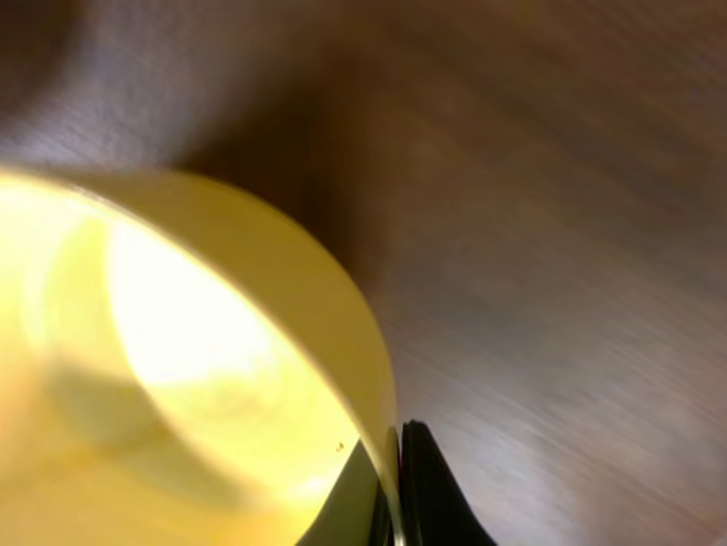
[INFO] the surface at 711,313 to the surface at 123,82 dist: 6.0in
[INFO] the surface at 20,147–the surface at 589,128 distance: 5.4in
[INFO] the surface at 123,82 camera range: 4.6in
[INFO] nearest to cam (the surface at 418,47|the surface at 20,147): The surface at 418,47
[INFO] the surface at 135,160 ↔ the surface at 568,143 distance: 4.1in
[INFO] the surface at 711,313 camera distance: 4.7in
